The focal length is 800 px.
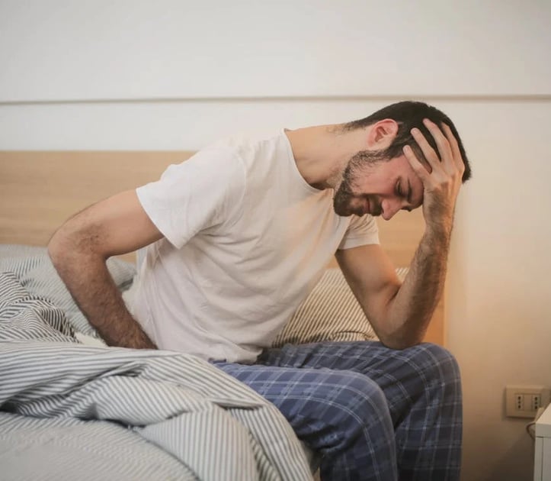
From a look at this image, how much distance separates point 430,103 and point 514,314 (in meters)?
0.64

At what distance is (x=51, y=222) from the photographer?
2.52 meters

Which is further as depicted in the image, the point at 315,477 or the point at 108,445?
the point at 315,477

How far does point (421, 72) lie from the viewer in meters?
2.25

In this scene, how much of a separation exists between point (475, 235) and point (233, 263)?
1.02 m

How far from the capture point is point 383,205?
1521mm

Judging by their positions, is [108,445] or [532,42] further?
[532,42]

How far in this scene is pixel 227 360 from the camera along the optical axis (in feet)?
4.98

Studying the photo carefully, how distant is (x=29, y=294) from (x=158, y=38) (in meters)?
1.11

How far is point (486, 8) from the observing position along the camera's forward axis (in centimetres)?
220

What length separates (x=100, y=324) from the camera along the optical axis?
1.52 metres

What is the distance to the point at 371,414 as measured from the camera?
4.19 feet

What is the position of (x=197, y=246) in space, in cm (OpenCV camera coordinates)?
(-15, 1, 152)

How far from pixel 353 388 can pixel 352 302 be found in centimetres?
72

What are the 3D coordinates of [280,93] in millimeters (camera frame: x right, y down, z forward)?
(16, -427, 2334)

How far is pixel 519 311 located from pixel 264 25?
110 centimetres

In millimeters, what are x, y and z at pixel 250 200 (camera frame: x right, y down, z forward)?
(-46, -73, 1470)

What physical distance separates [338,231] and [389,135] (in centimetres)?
23

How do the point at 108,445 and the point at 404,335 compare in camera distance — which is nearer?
the point at 108,445

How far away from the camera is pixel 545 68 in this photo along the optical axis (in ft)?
7.19

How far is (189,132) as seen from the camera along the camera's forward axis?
2.43 m

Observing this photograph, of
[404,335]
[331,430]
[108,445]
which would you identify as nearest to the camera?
[108,445]

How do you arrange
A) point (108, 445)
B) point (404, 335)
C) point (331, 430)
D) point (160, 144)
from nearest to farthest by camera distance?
point (108, 445) < point (331, 430) < point (404, 335) < point (160, 144)
